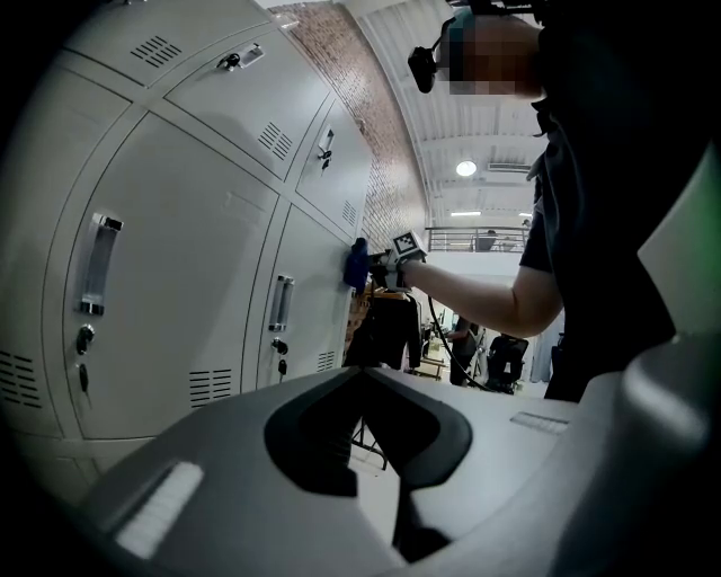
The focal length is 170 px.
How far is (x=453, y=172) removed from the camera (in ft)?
12.25

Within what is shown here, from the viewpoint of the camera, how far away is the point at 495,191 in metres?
3.61

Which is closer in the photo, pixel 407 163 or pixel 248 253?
pixel 248 253

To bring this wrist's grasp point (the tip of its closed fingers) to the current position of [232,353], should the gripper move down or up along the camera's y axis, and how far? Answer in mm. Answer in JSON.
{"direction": "down", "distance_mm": 51}

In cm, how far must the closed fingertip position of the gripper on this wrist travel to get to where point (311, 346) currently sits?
31.2

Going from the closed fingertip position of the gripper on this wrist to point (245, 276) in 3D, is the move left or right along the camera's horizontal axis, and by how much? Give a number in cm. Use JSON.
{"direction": "left", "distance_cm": 19.2}

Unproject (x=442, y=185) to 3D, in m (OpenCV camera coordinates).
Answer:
(2.311, -2.897, 4.157)

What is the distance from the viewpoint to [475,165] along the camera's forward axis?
330.1 cm

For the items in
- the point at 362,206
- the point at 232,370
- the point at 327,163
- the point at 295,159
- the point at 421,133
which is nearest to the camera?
the point at 232,370

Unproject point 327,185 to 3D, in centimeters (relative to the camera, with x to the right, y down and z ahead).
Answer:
(-8.8, -26.6, 40.2)

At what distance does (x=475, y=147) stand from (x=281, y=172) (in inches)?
199.10

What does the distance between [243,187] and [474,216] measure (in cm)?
603.8

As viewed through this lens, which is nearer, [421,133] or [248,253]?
[248,253]

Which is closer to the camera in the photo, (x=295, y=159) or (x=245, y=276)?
(x=245, y=276)

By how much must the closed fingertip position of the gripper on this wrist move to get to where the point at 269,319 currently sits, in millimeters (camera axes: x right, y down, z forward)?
(-173, 6, 174)

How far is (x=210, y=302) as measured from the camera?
0.19m

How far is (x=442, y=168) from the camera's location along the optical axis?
374.9 cm

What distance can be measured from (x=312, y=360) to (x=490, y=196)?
5.77 meters

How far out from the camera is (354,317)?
1453mm

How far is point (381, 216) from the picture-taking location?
207.4cm

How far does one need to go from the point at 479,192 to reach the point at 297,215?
554.4cm

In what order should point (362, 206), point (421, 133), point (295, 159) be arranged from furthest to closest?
point (421, 133) → point (362, 206) → point (295, 159)

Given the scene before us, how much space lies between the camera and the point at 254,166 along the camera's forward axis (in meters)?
0.23

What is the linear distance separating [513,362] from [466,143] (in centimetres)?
468.9

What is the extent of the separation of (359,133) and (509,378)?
3240 mm

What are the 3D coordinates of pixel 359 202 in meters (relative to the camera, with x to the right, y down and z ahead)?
(-0.004, -0.301, 0.568)

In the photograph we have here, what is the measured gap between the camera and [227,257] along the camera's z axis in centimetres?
21.1
